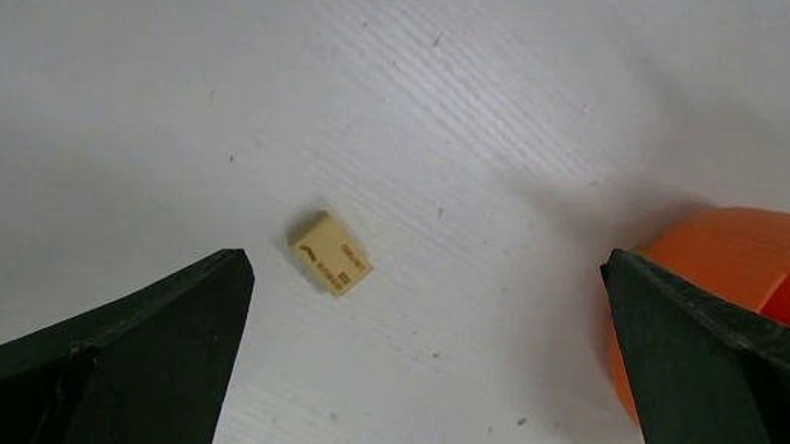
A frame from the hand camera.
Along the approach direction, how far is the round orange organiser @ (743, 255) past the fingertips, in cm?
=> To be level with the round orange organiser, the gripper must still advance 6.6cm.
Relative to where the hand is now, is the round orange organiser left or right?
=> From the hand's current position, the round orange organiser is to the right.
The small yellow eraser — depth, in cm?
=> The camera sees the small yellow eraser at a depth of 25.5cm.
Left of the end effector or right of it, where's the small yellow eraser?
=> The side of the gripper that the small yellow eraser is on is the left.
